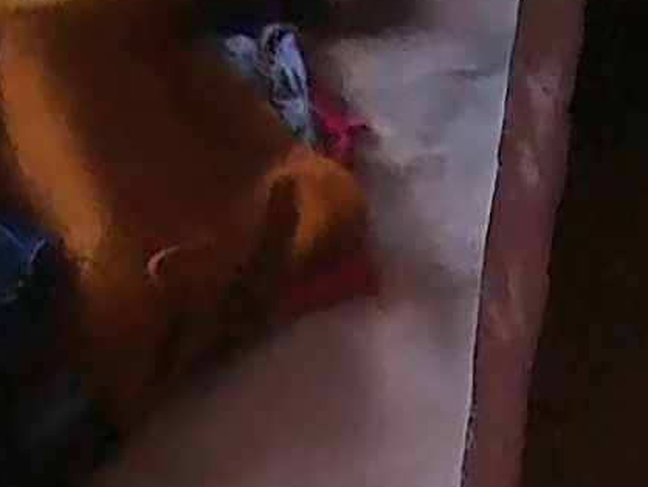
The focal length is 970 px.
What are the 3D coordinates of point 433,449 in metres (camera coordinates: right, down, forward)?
(0.068, 0.128, 0.600)

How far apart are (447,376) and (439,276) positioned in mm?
84

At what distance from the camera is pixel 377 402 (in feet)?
1.98

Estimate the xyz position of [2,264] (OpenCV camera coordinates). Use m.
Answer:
(-0.166, 0.011, 0.500)

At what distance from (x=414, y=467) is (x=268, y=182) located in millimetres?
208

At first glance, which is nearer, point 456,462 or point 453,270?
point 456,462

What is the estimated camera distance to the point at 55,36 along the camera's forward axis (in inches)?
24.11

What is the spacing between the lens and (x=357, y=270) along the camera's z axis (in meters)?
0.67

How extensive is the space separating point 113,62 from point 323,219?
0.17 m

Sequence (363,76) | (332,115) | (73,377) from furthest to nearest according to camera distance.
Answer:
1. (363,76)
2. (332,115)
3. (73,377)

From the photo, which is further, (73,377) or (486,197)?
(486,197)

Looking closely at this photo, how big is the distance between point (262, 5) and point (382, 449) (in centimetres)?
45.8

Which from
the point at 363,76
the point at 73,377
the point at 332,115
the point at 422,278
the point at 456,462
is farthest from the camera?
the point at 363,76

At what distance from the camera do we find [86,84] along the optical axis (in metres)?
0.62

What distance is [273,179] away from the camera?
64.2 cm

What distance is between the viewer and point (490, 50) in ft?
3.02

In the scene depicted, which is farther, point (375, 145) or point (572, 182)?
point (375, 145)

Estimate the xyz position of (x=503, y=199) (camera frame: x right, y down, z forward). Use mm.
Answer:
(132, -33, 711)

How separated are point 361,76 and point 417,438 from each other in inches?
14.21

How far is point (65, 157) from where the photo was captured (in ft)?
1.87

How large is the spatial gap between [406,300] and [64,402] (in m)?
0.25

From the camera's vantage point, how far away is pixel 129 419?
53.2 cm

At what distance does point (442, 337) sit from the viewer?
2.165 feet
